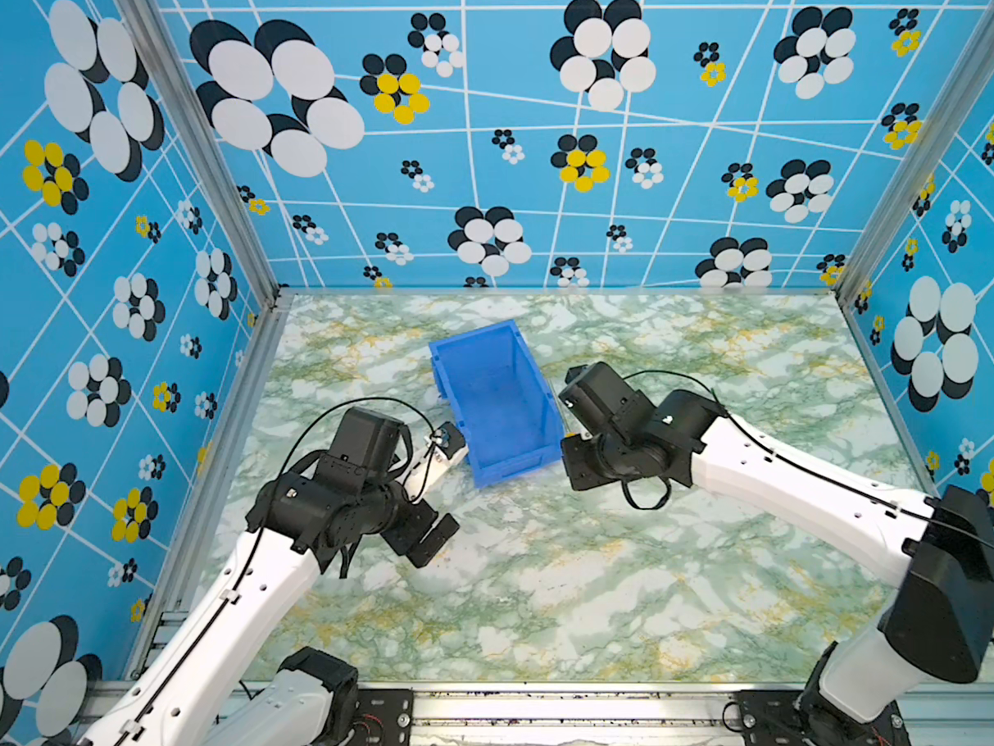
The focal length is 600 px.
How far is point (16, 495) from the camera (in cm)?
66.0
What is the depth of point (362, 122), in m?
0.987
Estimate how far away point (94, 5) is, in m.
0.769
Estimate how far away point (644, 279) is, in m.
1.252
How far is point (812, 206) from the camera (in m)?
1.107
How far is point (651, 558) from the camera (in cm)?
88.5
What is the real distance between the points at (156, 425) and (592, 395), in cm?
68.5
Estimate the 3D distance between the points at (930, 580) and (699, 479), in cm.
18.8
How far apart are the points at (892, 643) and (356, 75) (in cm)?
96.5
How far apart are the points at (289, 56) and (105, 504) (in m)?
0.682
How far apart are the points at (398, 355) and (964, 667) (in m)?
0.905
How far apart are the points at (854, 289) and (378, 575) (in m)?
1.044
